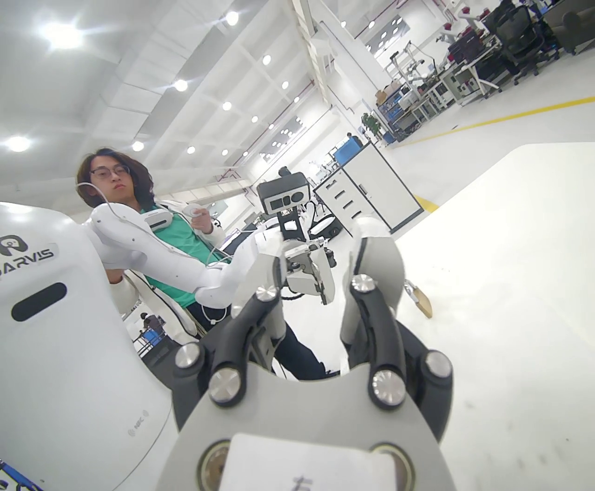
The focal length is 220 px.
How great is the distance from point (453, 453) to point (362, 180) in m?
2.450

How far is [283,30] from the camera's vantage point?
4178 millimetres

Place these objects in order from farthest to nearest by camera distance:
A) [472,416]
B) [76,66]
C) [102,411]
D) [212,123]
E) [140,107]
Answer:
1. [212,123]
2. [140,107]
3. [76,66]
4. [102,411]
5. [472,416]

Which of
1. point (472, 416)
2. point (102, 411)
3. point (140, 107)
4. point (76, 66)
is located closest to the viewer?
point (472, 416)

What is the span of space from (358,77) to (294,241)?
5.862 meters

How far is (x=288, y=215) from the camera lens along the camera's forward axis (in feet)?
1.120

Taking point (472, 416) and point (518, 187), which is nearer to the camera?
point (472, 416)

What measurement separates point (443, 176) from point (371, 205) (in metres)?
1.011

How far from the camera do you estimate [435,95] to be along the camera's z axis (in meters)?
5.455

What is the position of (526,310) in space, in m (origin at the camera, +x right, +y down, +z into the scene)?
(0.264, 0.089, 0.242)

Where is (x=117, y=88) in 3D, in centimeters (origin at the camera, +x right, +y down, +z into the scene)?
(-255.2, -204.3, 284.1)

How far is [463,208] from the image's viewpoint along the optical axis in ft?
1.649

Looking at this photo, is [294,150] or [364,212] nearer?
[364,212]

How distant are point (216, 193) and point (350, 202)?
177.39 inches

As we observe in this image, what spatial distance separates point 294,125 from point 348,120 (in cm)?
146.2

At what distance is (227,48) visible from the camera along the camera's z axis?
3585mm

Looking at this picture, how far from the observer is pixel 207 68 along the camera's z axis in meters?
3.650

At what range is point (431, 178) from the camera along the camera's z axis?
9.435 ft

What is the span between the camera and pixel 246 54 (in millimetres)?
4005

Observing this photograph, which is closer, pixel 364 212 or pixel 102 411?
pixel 102 411

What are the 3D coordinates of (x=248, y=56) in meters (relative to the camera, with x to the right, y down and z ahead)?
(-0.995, -3.421, 4.075)

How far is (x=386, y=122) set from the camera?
5798 millimetres

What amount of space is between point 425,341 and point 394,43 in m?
7.682
